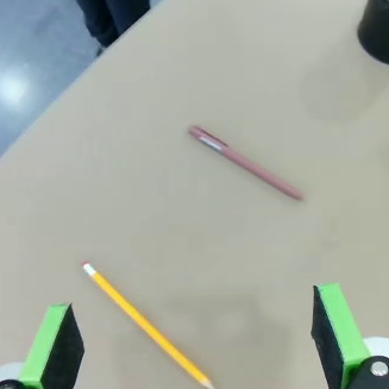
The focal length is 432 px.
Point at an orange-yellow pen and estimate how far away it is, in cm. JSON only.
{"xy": [146, 325], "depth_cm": 40.6}
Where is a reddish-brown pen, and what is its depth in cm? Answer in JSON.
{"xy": [245, 161], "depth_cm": 44.7}
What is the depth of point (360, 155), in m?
0.44
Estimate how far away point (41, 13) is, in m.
1.75
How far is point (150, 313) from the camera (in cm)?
41.6
